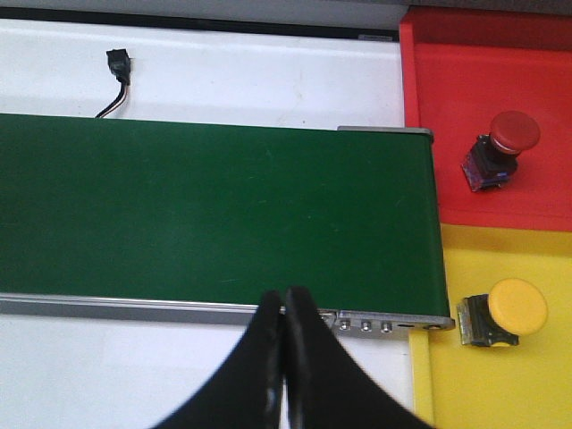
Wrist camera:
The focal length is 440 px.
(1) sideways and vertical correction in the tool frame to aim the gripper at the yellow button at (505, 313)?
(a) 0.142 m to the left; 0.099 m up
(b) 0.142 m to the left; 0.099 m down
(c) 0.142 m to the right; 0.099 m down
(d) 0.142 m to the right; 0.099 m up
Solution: (c)
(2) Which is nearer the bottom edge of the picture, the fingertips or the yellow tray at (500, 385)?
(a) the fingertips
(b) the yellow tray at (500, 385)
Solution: (b)
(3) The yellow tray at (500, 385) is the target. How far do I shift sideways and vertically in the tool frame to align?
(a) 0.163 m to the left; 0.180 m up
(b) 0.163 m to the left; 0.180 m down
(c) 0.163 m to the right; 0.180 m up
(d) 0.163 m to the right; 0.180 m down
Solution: (d)
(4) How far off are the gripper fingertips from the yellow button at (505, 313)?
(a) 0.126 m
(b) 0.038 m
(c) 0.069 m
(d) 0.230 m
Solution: (d)
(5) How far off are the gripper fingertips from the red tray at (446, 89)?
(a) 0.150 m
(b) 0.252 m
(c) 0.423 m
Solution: (c)
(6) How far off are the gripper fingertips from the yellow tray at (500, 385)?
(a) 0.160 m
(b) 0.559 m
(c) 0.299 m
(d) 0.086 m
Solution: (c)
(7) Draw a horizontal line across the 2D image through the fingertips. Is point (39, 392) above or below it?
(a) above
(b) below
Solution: (b)
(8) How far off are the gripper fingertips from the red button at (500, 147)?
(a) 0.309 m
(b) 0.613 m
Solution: (a)
